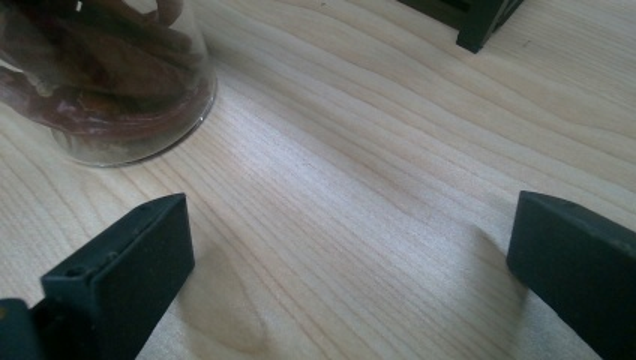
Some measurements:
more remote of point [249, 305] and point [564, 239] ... point [249, 305]
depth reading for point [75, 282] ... 5 cm
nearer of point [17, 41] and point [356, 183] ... point [17, 41]
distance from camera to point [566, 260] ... 7 cm
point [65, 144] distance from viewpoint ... 11 cm
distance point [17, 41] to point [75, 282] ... 6 cm
